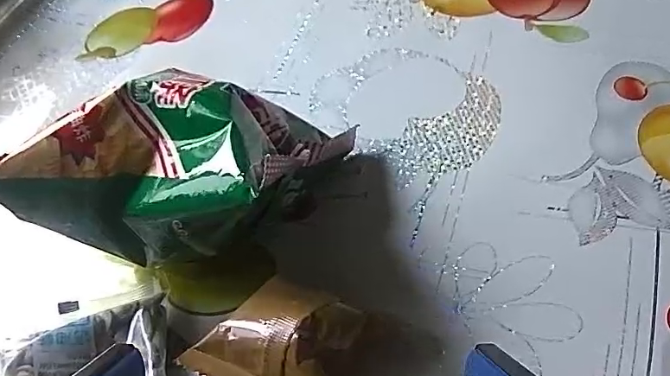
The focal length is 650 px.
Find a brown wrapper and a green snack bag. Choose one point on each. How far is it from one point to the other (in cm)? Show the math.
Brown wrapper: pixel (266, 350), depth: about 21.4 cm
Green snack bag: pixel (165, 167), depth: about 23.5 cm
Gap in the image plane: about 7.4 cm
Depth gap = 23.5 - 21.4 = 2.1 cm
Straight-line distance = sqrt(gap in the image plane^2 + depth gap^2) = sqrt(7.4^2 + 2.1^2) = 7.7 cm
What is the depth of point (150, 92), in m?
0.24
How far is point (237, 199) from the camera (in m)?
0.20
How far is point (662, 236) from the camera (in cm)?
23.7
